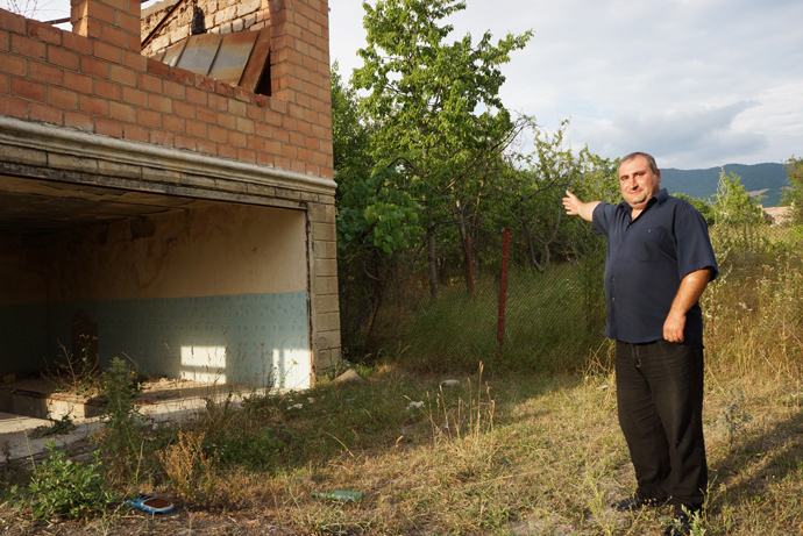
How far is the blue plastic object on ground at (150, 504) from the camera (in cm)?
314.3
